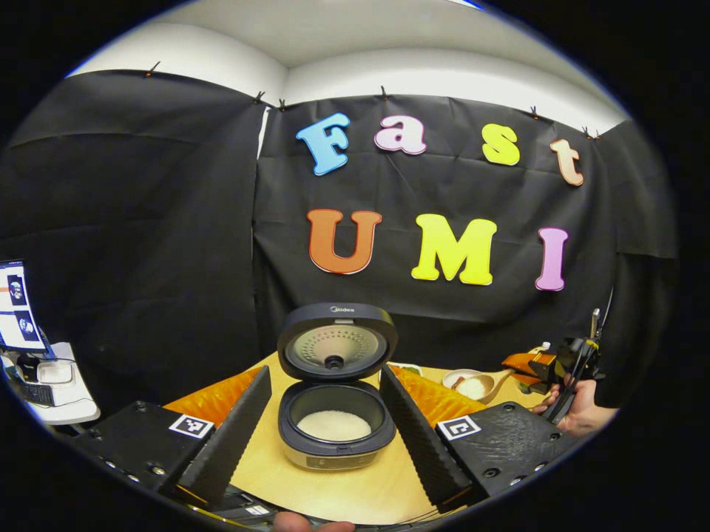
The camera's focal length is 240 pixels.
> Farther one, point <364, 358> or point <277, 306>?
point <277, 306>
> How far does the camera sit from point <489, 285> (cm)?
82.5 centimeters
> Estimate the distance between the camera and point <251, 175>. [cm]
99.0 centimeters
